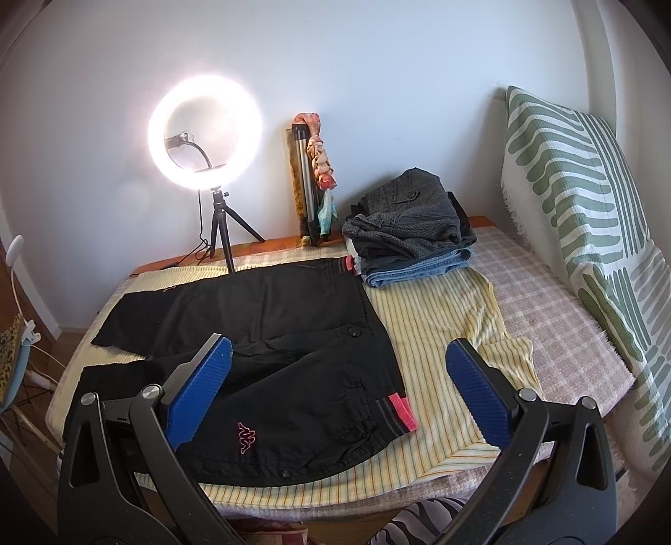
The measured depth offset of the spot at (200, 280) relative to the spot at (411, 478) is 37.1 centimetres.
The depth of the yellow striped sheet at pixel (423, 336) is 36.7 centimetres.
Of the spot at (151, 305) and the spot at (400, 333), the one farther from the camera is the spot at (151, 305).
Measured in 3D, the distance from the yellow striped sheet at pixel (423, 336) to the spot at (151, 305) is 59.7 centimetres.
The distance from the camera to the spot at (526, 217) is 52.3 centimetres.
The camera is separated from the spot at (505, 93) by 50.4 centimetres.
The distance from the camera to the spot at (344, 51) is 45.9 centimetres.
